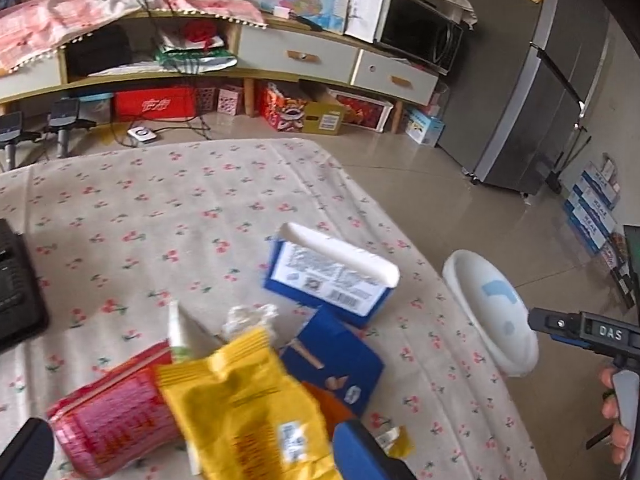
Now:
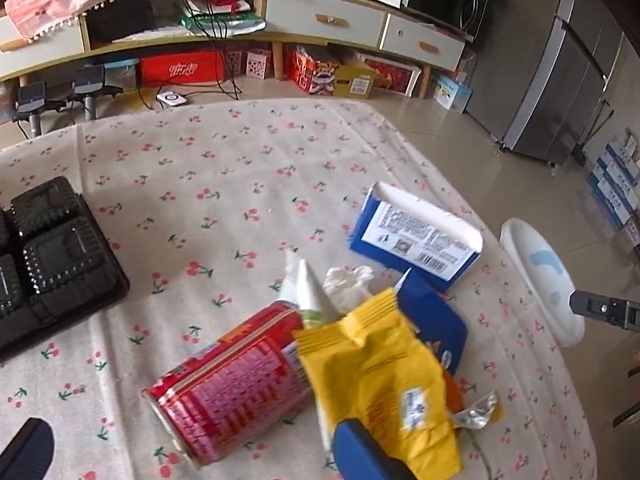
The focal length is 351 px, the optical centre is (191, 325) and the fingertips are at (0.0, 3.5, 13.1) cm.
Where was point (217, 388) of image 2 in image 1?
[97, 411]
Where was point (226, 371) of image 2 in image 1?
[106, 398]
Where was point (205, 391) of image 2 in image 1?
[87, 414]
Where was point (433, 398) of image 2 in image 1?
[313, 432]
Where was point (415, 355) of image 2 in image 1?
[288, 390]
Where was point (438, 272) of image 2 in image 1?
[353, 308]
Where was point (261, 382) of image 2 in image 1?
[136, 409]
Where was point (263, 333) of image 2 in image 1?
[144, 366]
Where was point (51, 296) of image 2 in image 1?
out of view
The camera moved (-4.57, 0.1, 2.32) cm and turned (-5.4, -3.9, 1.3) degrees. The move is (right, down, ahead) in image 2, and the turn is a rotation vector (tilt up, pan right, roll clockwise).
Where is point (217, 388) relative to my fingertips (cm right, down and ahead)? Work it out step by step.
Same point in image 1: (97, 411)
Lens distortion: small
Corrected for the turn = (97, 411) rotated by (5.4, 3.9, -1.3) degrees = (125, 377)
Disparity in x = 125 - 217 = -92 px
Pixels from centre = 125 - 191 = -66 px
Depth = (focal length * move right - pixels from centre * move ahead) / disparity = (351 * (-4.57) - (-66) * 2.32) / (-92) = (-1604.07 - (-153.12)) / (-92) = -1450.95 / (-92) = 15.8 cm
Right of the camera = (x - centre x) * depth / focal length = (217 - 191) * 15.8 / 351 = 1.2 cm
Down from the camera = (y - centre y) * depth / focal length = (388 - 325) * 15.8 / 351 = 2.8 cm
From the fingertips = (right, down, depth) - fingertips = (1.2, 2.8, 15.8) - (0.0, 3.5, 13.1) = (1.2, -0.7, 2.7) cm
Is that point where the fingertips would close? no
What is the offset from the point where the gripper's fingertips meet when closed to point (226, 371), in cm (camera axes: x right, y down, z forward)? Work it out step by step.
Same point in image 1: (106, 398)
Lens distortion: small
Corrected for the turn = (106, 398) rotated by (5.4, 3.9, -1.3) degrees = (133, 365)
Disparity in x = 133 - 226 = -93 px
Pixels from centre = 133 - 191 = -58 px
Depth = (focal length * move right - pixels from centre * move ahead) / disparity = (351 * (-4.57) - (-58) * 2.32) / (-93) = (-1604.07 - (-134.56)) / (-93) = -1469.51 / (-93) = 15.8 cm
Right of the camera = (x - centre x) * depth / focal length = (226 - 191) * 15.8 / 351 = 1.6 cm
Down from the camera = (y - centre y) * depth / focal length = (371 - 325) * 15.8 / 351 = 2.1 cm
From the fingertips = (right, down, depth) - fingertips = (1.6, 2.1, 15.8) - (0.0, 3.5, 13.1) = (1.6, -1.4, 2.7) cm
Is that point where the fingertips would close? no
